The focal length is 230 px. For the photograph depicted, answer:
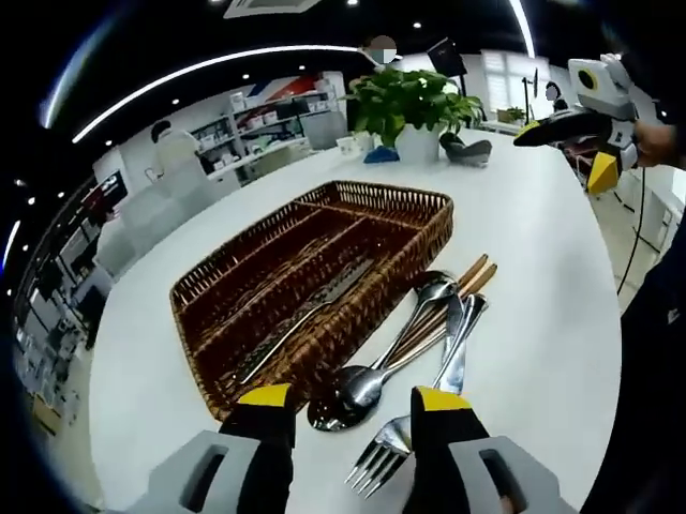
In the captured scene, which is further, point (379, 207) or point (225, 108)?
point (225, 108)

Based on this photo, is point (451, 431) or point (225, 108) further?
point (225, 108)

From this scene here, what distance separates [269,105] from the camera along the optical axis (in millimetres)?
3154

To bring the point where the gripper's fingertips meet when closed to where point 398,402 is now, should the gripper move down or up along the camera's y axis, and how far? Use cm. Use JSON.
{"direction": "down", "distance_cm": 4.8}

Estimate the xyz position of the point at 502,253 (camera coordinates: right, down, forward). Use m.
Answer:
(0.192, -0.029, 0.251)

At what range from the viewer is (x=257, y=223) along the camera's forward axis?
0.343 meters

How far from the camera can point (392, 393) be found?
0.527ft

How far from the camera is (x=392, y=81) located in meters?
0.435

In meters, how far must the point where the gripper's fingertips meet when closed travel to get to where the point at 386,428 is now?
0.062

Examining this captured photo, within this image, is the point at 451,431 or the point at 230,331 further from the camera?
the point at 230,331

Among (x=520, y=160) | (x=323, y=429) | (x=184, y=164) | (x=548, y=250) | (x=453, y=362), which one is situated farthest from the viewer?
(x=184, y=164)

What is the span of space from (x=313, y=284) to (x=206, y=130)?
14.707 ft

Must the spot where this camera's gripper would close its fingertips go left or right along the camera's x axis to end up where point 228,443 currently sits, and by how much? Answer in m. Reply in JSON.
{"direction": "left", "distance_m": 0.038}

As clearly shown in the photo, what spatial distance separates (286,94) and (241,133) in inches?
52.26

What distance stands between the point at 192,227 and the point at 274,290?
24.88 inches

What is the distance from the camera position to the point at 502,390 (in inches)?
5.41

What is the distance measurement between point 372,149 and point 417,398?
0.823 m

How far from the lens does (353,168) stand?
0.637 m

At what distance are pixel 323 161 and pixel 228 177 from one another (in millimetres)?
2229

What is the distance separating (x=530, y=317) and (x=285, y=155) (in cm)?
303.2

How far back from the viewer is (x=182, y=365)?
8.21 inches

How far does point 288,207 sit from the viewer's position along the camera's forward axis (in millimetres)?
374

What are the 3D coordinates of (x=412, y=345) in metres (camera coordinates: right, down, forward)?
(0.050, 0.061, 0.187)

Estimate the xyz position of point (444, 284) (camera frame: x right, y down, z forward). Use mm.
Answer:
(93, 9, 223)

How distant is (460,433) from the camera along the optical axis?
6.2cm

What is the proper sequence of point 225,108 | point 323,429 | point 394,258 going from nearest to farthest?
point 323,429, point 394,258, point 225,108

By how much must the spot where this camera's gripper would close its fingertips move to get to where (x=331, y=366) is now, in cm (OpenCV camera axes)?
(-1.6, 2.4, 5.0)
